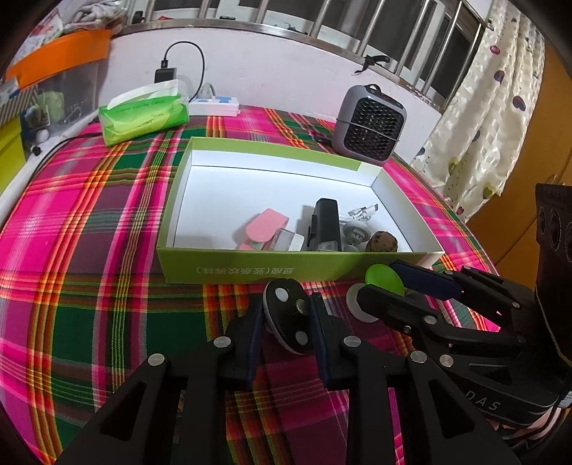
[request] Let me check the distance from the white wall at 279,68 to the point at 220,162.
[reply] Estimated: 39.3 centimetres.
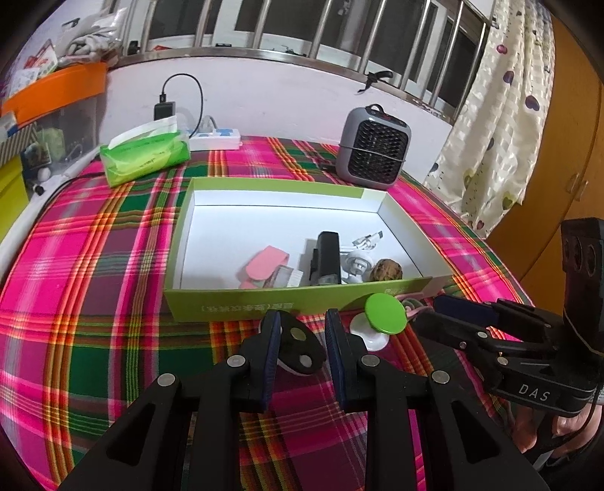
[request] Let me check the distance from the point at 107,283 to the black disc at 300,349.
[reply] Estimated: 16.2 centimetres.
